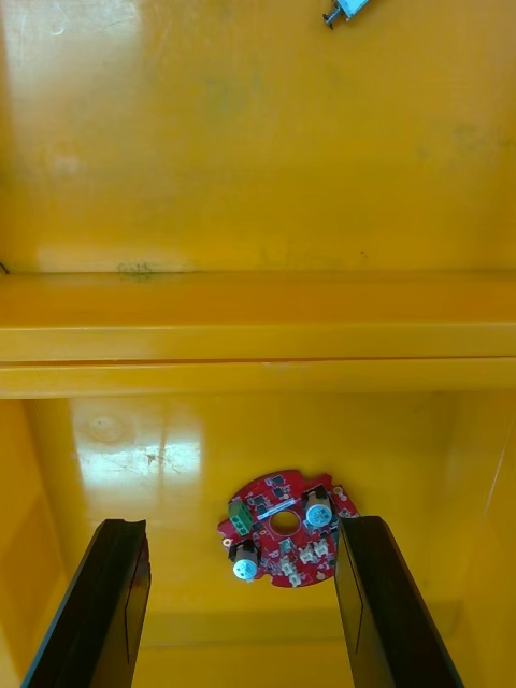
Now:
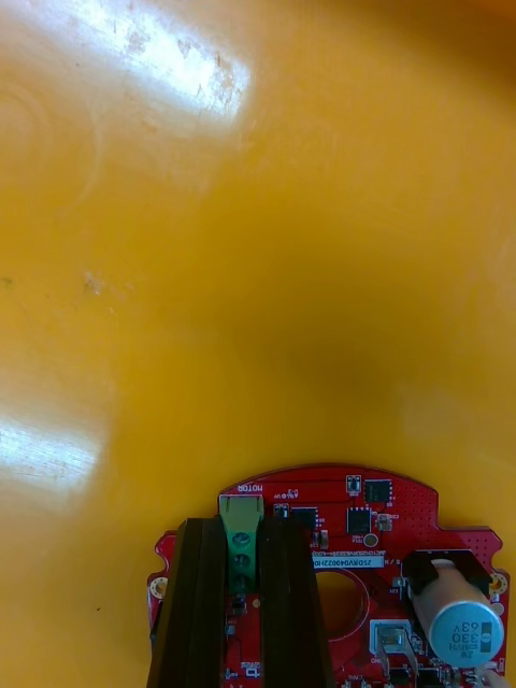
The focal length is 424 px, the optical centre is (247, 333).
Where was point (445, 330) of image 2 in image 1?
[273, 427]
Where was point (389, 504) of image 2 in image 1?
[284, 482]
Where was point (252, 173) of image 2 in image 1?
[185, 410]
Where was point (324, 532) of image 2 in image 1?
[268, 501]
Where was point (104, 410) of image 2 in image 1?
[174, 490]
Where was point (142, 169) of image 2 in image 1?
[152, 421]
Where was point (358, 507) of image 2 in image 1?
[274, 488]
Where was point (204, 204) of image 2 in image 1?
[176, 423]
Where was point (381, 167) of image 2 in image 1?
[224, 393]
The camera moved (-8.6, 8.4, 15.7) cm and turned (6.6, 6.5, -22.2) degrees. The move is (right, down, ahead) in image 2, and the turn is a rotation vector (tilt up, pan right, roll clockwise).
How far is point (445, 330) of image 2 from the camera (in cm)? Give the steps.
Match in image 1: (273, 427)
Lens distortion: small
With the camera's turn undone = (273, 427) rotated by (-6.6, -6.5, 22.2) degrees = (178, 473)
Parallax in x = 178 − 445 = -267 px
Pixels from centre = 178 − 247 = -69 px
Depth = (focal length × move right − pixels from centre × move ahead) ÷ parallax = (424 × (-8.6) − (-69) × 15.7) ÷ (-267) = (-3646.4 − (-1083.3)) ÷ (-267) = -2563.1 ÷ (-267) = 9.6 cm
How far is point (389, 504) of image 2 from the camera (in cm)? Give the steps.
Match in image 1: (284, 482)
Lens distortion: small
With the camera's turn undone = (284, 482) rotated by (-6.6, -6.5, 22.2) degrees = (166, 533)
Parallax in x = 166 − 389 = -223 px
Pixels from centre = 166 − 247 = -81 px
Depth = (focal length × move right − pixels from centre × move ahead) ÷ parallax = (424 × (-8.6) − (-81) × 15.7) ÷ (-223) = (-3646.4 − (-1271.7)) ÷ (-223) = -2374.7 ÷ (-223) = 10.6 cm
